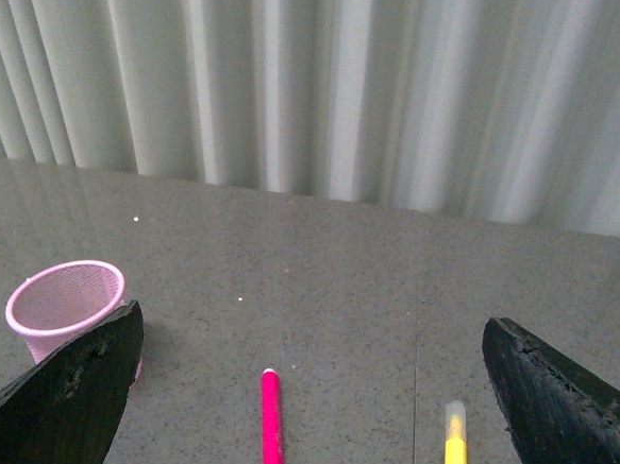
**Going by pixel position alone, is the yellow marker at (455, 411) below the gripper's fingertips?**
yes

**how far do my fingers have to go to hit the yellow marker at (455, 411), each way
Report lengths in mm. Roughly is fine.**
right by 138 millimeters, down by 238 millimeters, forward by 153 millimeters

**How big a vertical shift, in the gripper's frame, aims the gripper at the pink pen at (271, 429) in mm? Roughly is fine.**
down by 234 millimeters

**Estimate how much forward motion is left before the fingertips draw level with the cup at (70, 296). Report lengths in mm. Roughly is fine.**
roughly 225 millimeters

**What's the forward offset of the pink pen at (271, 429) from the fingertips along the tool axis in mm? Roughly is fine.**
roughly 134 millimeters

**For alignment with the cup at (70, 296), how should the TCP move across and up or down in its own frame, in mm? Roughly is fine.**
left by 199 millimeters, down by 175 millimeters

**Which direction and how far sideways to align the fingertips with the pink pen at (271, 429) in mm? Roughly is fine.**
left by 15 millimeters

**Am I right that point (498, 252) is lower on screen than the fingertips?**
no

